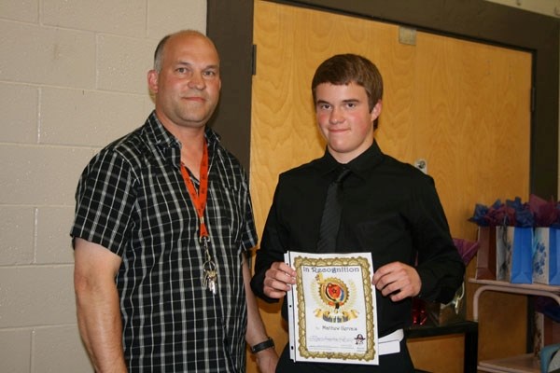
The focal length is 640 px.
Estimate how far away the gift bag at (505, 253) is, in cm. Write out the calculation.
Opposite edges: (504, 226), (503, 280)
Actual size ≈ 28.6 cm
Apparent size = √((504 − 503)² + (280 − 226)²) = 54 px
Distance = focal length × actual size / apparent size = 640 × 28.6 / 54 = 339.0 cm
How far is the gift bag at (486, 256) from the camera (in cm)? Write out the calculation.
Opposite edges: (485, 226), (485, 280)
Actual size ≈ 28.8 cm
Apparent size = 280 − 226 = 54 px
Distance = focal length × actual size / apparent size = 640 × 28.8 / 54 = 341.3 cm
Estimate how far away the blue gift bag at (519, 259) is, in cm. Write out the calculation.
Opposite edges: (522, 227), (520, 283)
Actual size ≈ 28.7 cm
Apparent size = √((522 − 520)² + (283 − 227)²) = 56 px
Distance = focal length × actual size / apparent size = 640 × 28.7 / 56 = 328.0 cm
